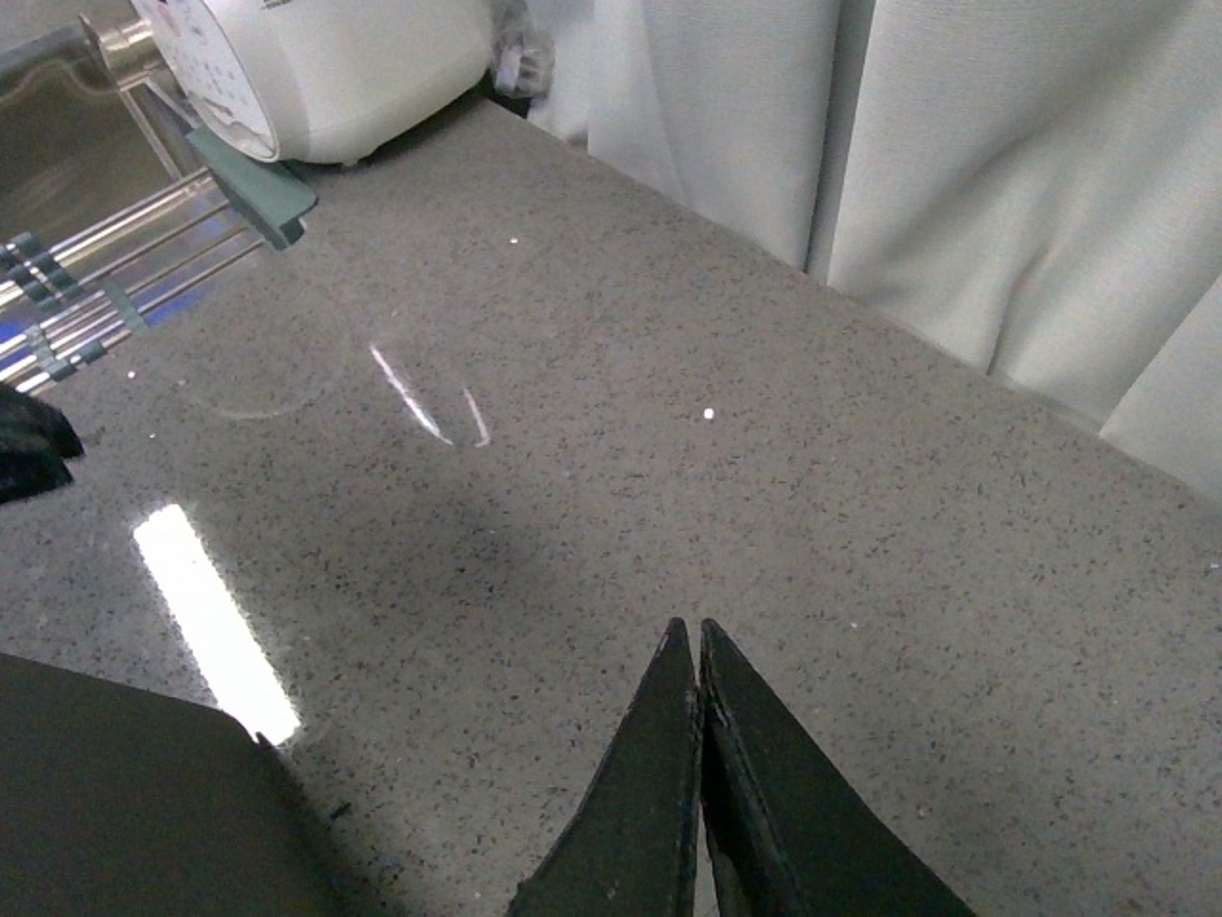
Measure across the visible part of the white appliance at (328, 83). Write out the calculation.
True span ≈ 21.7 cm
Edge pixels: (180, 83), (478, 83)
Span in pixels = 478 − 180 = 298 px
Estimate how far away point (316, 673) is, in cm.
33.1
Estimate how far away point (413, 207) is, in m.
0.534
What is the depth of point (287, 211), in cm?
54.8
